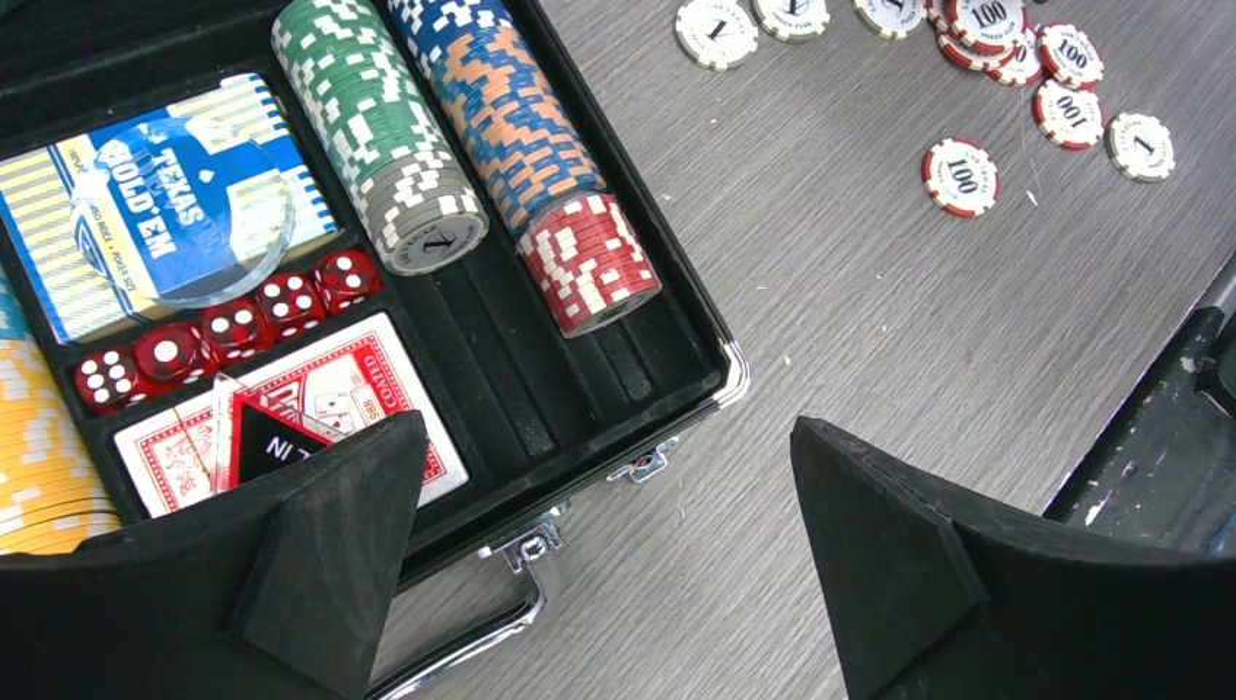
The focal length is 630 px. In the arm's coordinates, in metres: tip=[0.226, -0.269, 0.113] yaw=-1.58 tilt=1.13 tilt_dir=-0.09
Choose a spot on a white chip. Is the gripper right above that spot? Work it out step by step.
White chip: at (1139, 146)
Spot straight below the gripper: (577, 452)
Error right in the picture: about 0.292 m
Error up in the picture: about 0.163 m
Picture right, in the arm's axes = (cos(yaw), sin(yaw)) = (cos(-1.58), sin(-1.58)) = (-0.009, -1.000)
Picture up, in the arm's axes = (-sin(yaw), cos(yaw)) = (1.000, -0.009)
Move = error right * picture right + error up * picture up = 0.292 * (-0.009, -1.000) + 0.163 * (1.000, -0.009) = (0.160, -0.293) m
New position = tip + move = (0.226, -0.269) + (0.160, -0.293) = (0.386, -0.562) m
Distance to move = sqrt(0.160^2 + (-0.293)^2) = 0.334 m
Lined up (within 0.02 m)? 0.334 >= 0.02, so no
